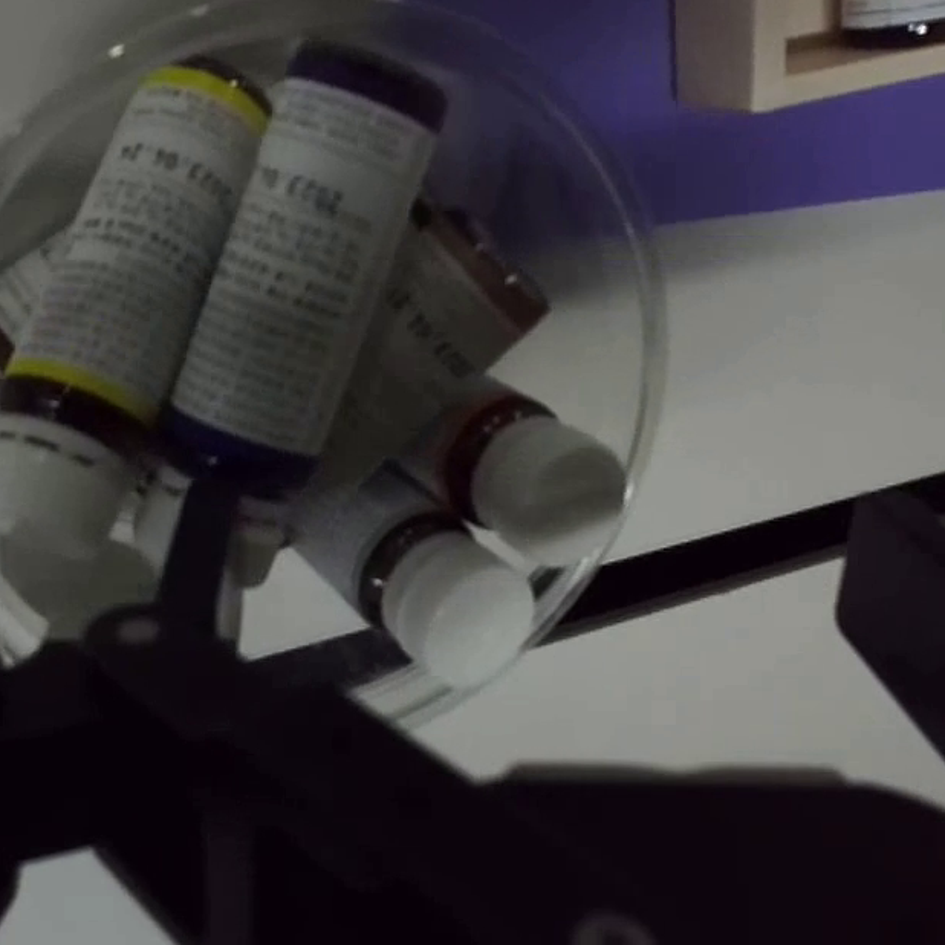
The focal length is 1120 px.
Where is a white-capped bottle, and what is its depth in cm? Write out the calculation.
Position in the image: (425, 583)
Edges: (327, 497), (515, 658)
Size in the image = √((515 - 327)² + (658 - 497)²) = 248 px
Real size ≈ 3.9 cm
Distance = focal length · real size / size in the image = 1120 · 3.9 / 248 = 17.6 cm
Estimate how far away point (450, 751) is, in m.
0.29
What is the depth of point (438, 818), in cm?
8.2
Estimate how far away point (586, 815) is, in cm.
8.9
